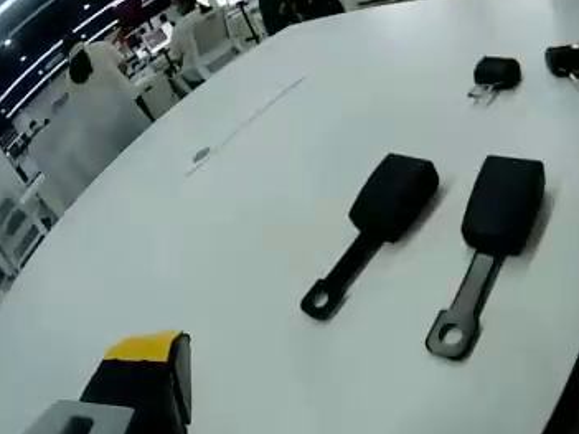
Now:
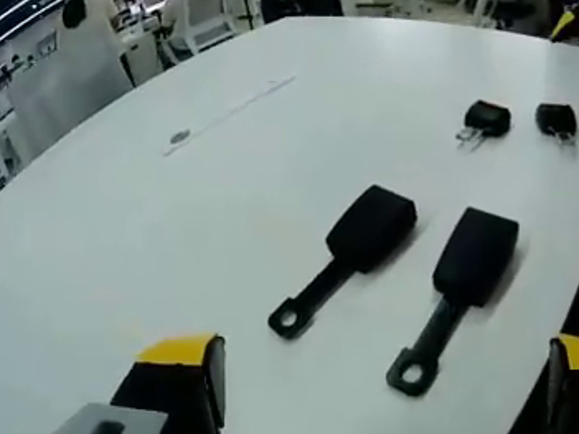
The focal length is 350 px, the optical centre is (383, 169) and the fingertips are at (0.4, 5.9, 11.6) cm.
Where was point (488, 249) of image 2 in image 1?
[514, 194]
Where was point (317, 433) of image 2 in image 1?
[358, 414]
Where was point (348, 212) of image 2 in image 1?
[368, 184]
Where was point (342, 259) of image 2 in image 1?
[368, 232]
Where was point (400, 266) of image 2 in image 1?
[428, 229]
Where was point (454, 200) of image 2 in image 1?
[475, 155]
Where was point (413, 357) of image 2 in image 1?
[451, 319]
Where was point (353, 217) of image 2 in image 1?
[373, 188]
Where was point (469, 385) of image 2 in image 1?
[513, 343]
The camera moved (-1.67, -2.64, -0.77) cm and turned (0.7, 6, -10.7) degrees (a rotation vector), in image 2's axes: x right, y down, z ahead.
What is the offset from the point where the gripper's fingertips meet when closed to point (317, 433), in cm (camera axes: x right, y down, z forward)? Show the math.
Same point in image 1: (358, 414)
Lens distortion: too large to triangulate
Depth ≈ 18.0 cm
Right of the camera ≈ -4.4 cm
Down from the camera ≈ 17.5 cm
From the fingertips = (right, down, depth) − fingertips = (-4.4, 17.5, 18.0) − (0.4, 5.9, 11.6) = (-4.8, 11.6, 6.4) cm
If I closed now, would that point be between the fingertips? no
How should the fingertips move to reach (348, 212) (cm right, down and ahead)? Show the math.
Same point in image 1: (368, 184)
Lens distortion: small
Corrected for the turn = (368, 184) rotated by (-0.7, -6, 10.7) degrees = (328, 182)
Parallax in y = 182 − 212 = -30 px
Pixels from centre = 182 − 169 = 13 px
Depth = (focal length × move down − pixels from centre × move ahead) / parallax = (350 × (-2.64) − 13 × (-0.77)) / (-30) = (-924 − (-10.01)) / (-30) = -913.99 / (-30) = 30.5 cm
Right of the camera = (x − centre x) × depth / focal length = (348 − 383) × 30.5 / 350 = -3.0 cm
Down from the camera = (y − centre y) × depth / focal length = (212 − 169) × 30.5 / 350 = 3.7 cm
From the fingertips = (right, down, depth) − fingertips = (-3.0, 3.7, 30.5) − (0.4, 5.9, 11.6) = (-3.4, -2.2, 18.9) cm
If I closed now, would that point be between the fingertips? no
